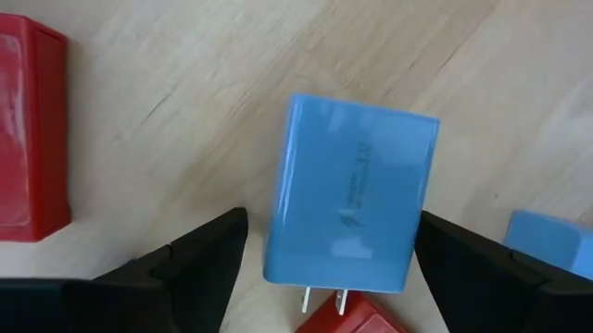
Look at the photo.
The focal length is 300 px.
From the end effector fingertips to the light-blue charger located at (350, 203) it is one inch.
